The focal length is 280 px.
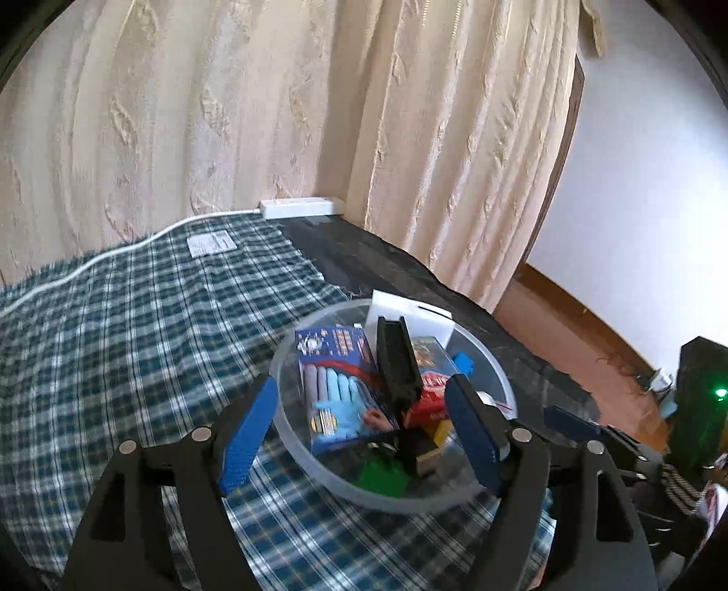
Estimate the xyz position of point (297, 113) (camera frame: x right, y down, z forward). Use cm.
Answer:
(-11.9, -37.1, 44.2)

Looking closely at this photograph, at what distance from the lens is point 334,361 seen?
20.8 centimetres

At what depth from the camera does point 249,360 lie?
255 mm

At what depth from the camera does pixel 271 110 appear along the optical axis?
1.327 feet

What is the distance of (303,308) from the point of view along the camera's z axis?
1.090 ft

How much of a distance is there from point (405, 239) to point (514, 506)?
2.272 feet

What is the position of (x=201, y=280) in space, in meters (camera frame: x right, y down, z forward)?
(-0.210, -0.031, 0.331)

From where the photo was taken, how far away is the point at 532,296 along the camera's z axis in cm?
216.2

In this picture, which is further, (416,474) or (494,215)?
(494,215)

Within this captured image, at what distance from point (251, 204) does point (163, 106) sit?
0.940ft

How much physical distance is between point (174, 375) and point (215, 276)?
171 mm

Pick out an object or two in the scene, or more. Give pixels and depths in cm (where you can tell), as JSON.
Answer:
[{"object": "blue glove box", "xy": [339, 387], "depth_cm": 19.2}, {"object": "clear plastic bowl", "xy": [314, 468]}, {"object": "black comb", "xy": [398, 359], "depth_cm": 20.2}, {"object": "white power strip", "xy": [300, 206], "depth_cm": 55.3}, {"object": "plaid cloth", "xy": [137, 337], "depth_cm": 23.9}]

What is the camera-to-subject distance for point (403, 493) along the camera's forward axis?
0.16m

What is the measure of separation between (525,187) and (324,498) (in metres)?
1.35

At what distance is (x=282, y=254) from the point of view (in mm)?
426

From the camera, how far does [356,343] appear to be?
0.740 ft

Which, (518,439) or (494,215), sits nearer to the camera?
(518,439)

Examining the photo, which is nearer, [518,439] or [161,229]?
[518,439]
